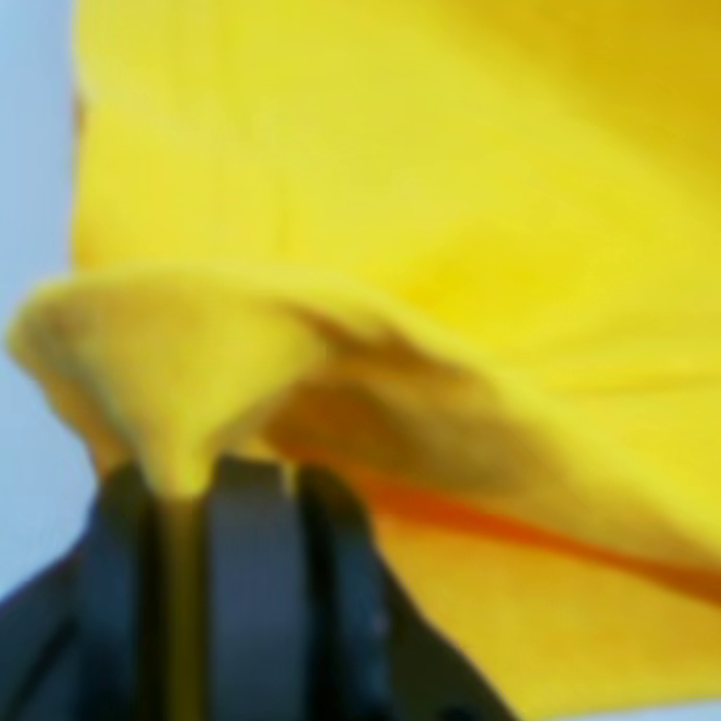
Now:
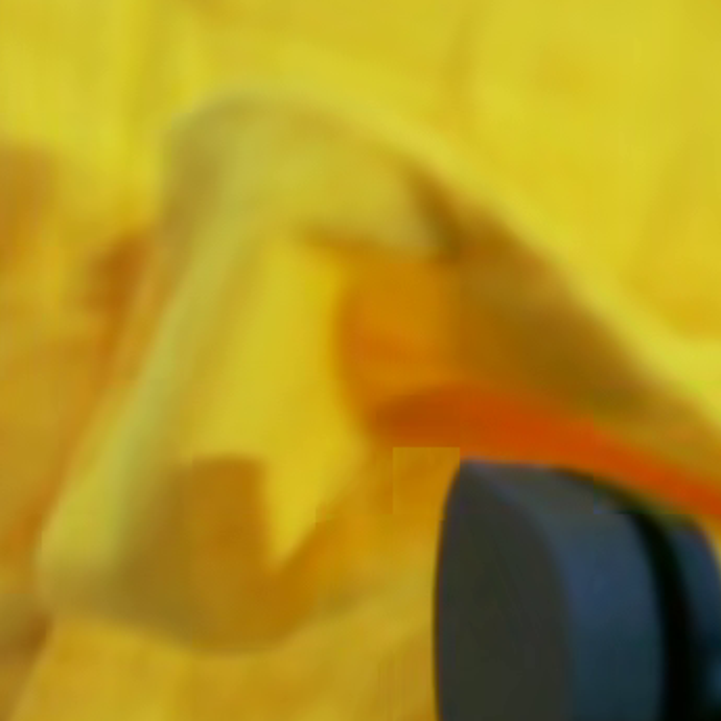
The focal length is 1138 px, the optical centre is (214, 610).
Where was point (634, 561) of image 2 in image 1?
on the gripper
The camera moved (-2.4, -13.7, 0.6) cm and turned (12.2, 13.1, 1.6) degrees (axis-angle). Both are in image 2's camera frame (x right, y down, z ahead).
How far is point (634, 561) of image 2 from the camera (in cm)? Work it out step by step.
Same point in image 1: it moves with the camera, so can't triangulate
Estimated depth ≈ 8.1 cm
